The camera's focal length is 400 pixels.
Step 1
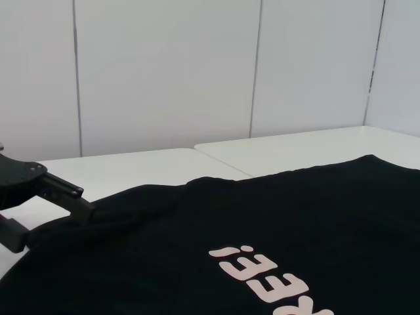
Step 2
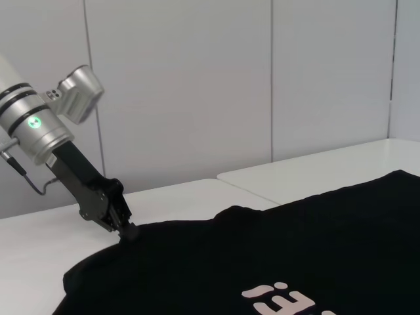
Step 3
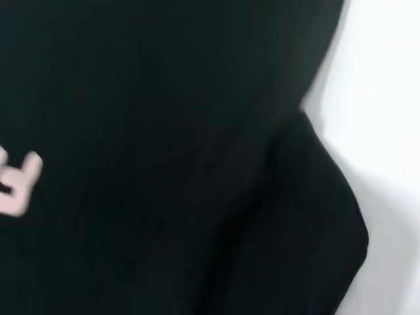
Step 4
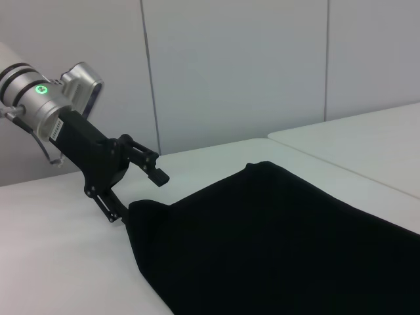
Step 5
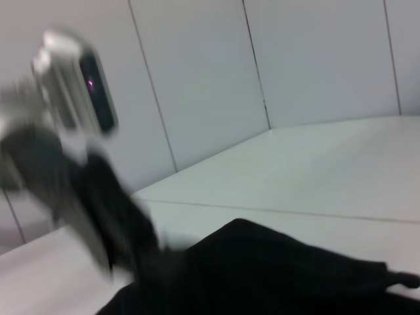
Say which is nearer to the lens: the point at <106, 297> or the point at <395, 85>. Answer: The point at <106, 297>
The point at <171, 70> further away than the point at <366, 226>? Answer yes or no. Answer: Yes
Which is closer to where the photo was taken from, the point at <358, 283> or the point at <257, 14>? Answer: The point at <358, 283>
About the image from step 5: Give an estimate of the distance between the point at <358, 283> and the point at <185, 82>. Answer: Around 32 inches
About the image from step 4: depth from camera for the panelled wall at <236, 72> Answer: Around 33 inches
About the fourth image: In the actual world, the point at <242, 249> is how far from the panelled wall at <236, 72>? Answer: Around 20 inches
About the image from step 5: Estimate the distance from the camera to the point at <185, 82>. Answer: Around 42 inches
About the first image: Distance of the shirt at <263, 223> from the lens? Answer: Around 19 inches
